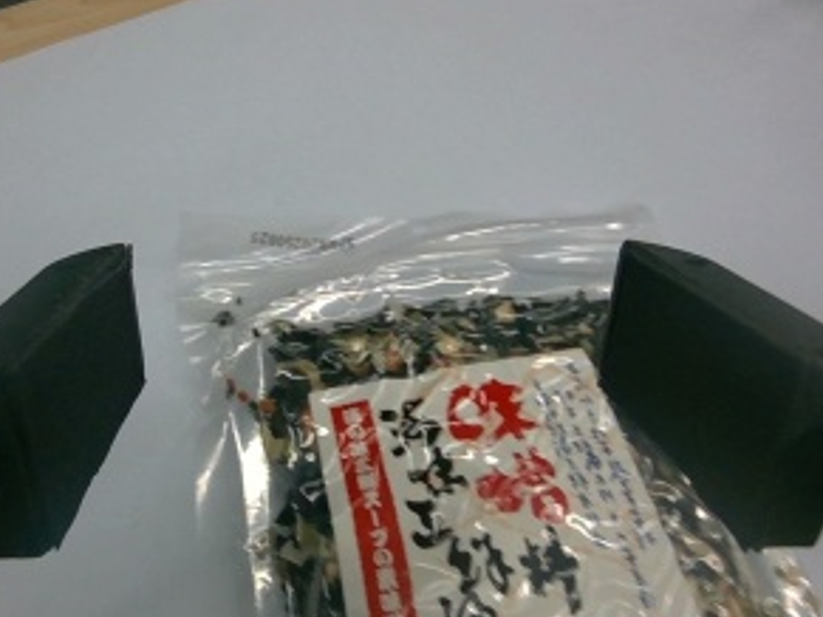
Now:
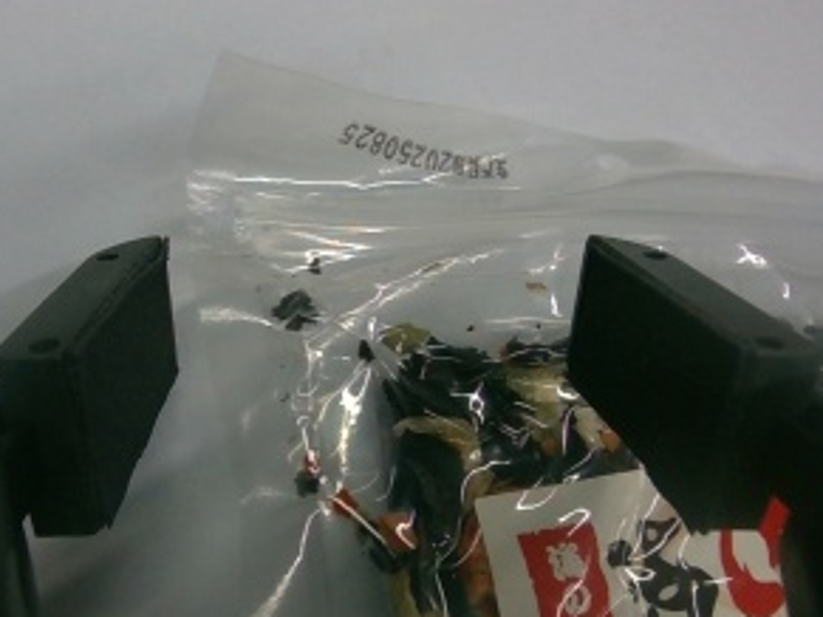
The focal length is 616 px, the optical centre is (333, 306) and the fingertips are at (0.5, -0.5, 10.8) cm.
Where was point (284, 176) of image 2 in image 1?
[224, 262]
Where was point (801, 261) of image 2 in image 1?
[535, 264]
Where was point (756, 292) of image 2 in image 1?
[498, 284]
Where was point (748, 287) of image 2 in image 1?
[492, 281]
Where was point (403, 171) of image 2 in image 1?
[287, 251]
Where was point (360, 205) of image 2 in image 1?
[264, 270]
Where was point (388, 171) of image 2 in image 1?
[279, 252]
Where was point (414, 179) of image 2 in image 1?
[292, 254]
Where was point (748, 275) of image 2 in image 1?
[494, 275]
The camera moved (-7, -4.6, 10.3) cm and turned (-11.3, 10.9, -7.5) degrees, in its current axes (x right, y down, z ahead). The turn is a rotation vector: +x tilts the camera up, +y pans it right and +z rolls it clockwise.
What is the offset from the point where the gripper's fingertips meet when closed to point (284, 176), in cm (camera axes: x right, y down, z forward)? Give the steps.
Same point in image 1: (224, 262)
Lens distortion: small
Corrected for the turn = (224, 262) rotated by (11.3, -10.9, 7.5) degrees = (106, 107)
Shift in x = 106 − 284 = -178 px
Pixels from centre = 106 − 333 = -227 px
Depth = (focal length × move right − pixels from centre × move ahead) / shift = (616 × (-7) − (-227) × 10.3) / (-178) = (-4312 − (-2338.1)) / (-178) = -1973.9 / (-178) = 11.1 cm
Right of the camera = (x − centre x) × depth / focal length = (284 − 333) × 11.1 / 616 = -0.9 cm
Down from the camera = (y − centre y) × depth / focal length = (176 − 306) × 11.1 / 616 = -2.3 cm
Offset = (right, down, depth) − fingertips = (-0.9, -2.3, 11.1) − (0.5, -0.5, 10.8) = (-1.4, -1.8, 0.3) cm
Between the fingers? maybe
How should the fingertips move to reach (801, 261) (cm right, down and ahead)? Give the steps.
Same point in image 1: (535, 264)
Lens distortion: small
Corrected for the turn = (535, 264) rotated by (11.3, -10.9, 7.5) degrees = (427, 162)
Shift in x = 427 − 801 = -374 px
Pixels from centre = 427 − 333 = 94 px
Depth = (focal length × move right − pixels from centre × move ahead) / shift = (616 × (-7) − 94 × 10.3) / (-374) = (-4312 − 968.2) / (-374) = -5280.2 / (-374) = 14.1 cm
Right of the camera = (x − centre x) × depth / focal length = (801 − 333) × 14.1 / 616 = 10.7 cm
Down from the camera = (y − centre y) × depth / focal length = (261 − 306) × 14.1 / 616 = -1.0 cm
Offset = (right, down, depth) − fingertips = (10.7, -1.0, 14.1) − (0.5, -0.5, 10.8) = (10.2, -0.5, 3.3) cm
Between the fingers? no
